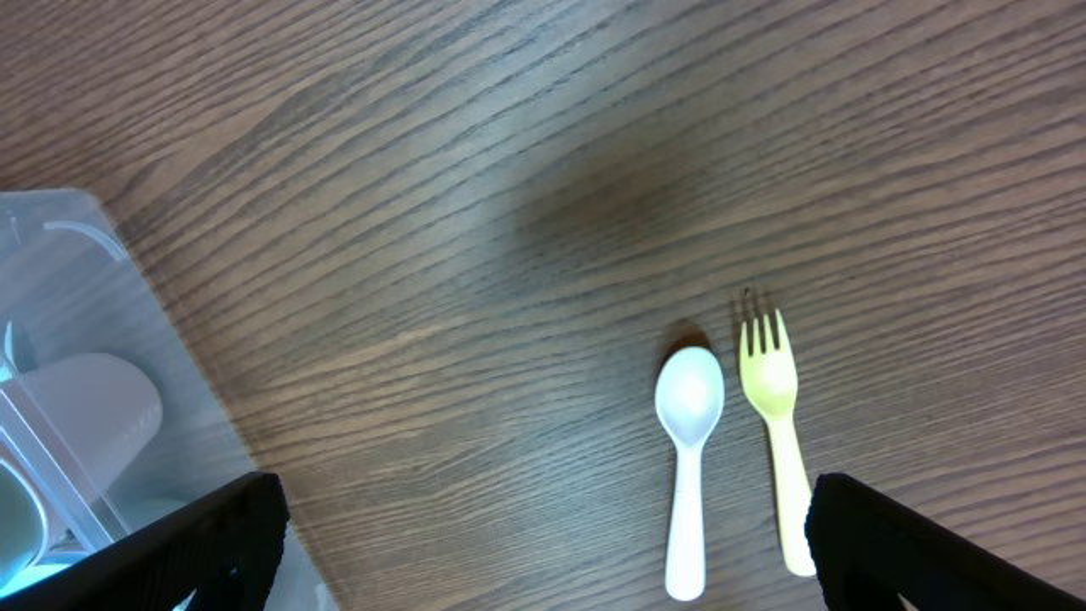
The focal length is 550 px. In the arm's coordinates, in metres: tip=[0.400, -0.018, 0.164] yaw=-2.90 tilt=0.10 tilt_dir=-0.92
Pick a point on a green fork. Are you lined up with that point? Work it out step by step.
Green fork: at (767, 365)
Where the gripper would land: (554, 256)
Error right in the image ≈ 0.101 m
Error up in the image ≈ -0.049 m
Image right, in the arm's axes = (cos(yaw), sin(yaw)) = (cos(-2.90), sin(-2.90)) = (-0.971, -0.239)
Image up, in the arm's axes = (-sin(yaw), cos(yaw)) = (0.239, -0.971)
Move = error right · image right + error up · image up = 0.101 · (-0.971, -0.239) + (-0.049) · (0.239, -0.971) = (-0.110, 0.023) m
Target = tip + move = (0.400, -0.018) + (-0.110, 0.023) = (0.290, 0.005) m
Length of the move = √((-0.110)² + 0.023²) = 0.112 m
Lined up (within 0.02 m)? 0.112 ≥ 0.02, so no
